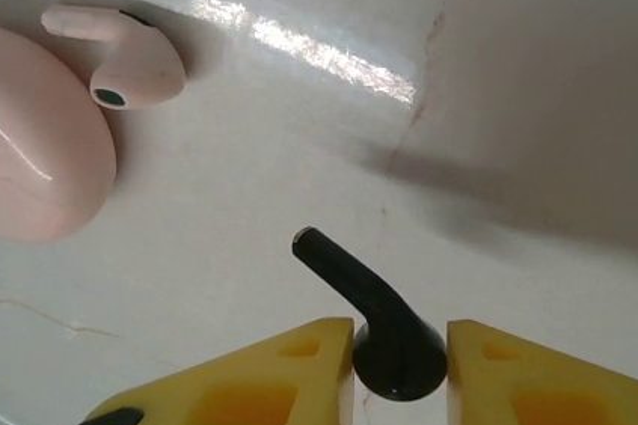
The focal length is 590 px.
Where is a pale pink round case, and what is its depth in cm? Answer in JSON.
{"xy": [12, 137], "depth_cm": 11.1}
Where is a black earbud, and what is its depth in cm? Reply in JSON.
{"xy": [398, 351], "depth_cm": 8.7}
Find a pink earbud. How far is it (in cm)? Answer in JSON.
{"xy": [141, 74], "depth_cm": 10.4}
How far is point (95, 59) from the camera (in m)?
0.12
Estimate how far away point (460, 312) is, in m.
0.12
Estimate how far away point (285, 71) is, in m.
0.11
